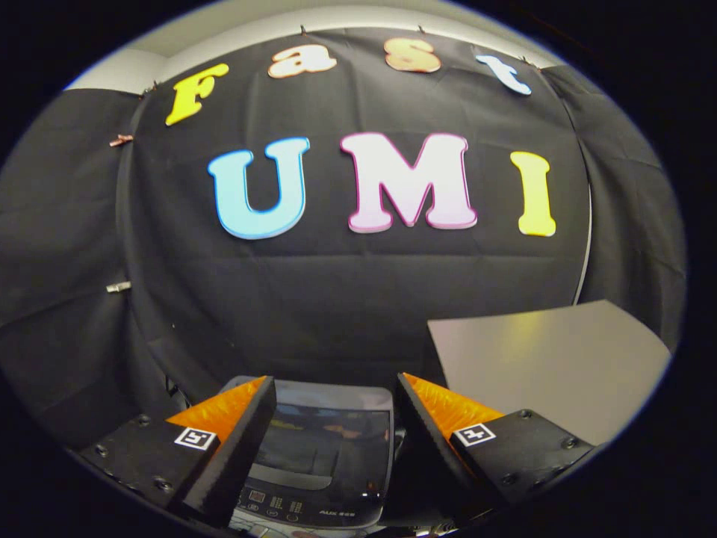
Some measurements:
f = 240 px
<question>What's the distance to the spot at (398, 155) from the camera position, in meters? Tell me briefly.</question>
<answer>The spot at (398, 155) lies at roughly 0.569 m from the camera.</answer>
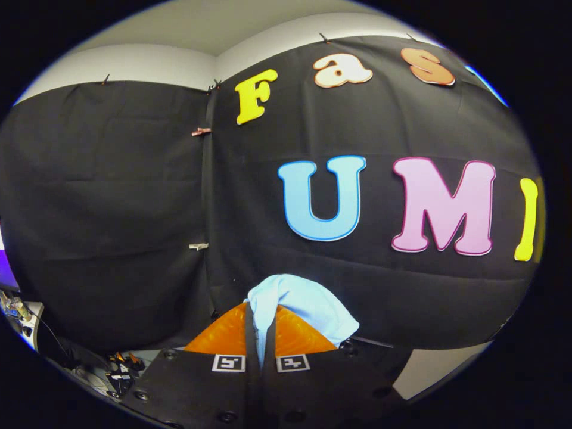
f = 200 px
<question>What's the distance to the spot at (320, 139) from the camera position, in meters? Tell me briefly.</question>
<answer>The spot at (320, 139) lies at roughly 0.641 m from the camera.</answer>
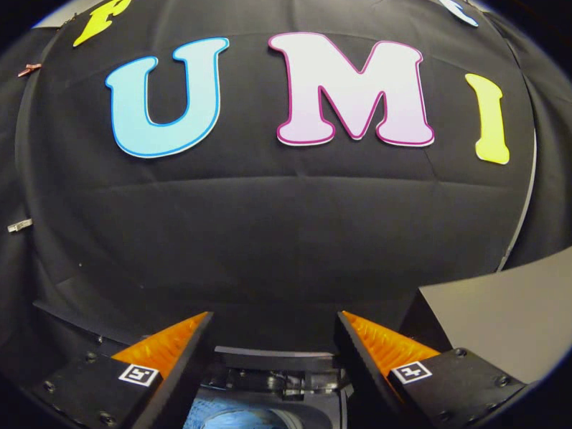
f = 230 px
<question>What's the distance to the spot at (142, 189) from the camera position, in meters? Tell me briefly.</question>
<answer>The spot at (142, 189) lies at roughly 0.460 m from the camera.</answer>
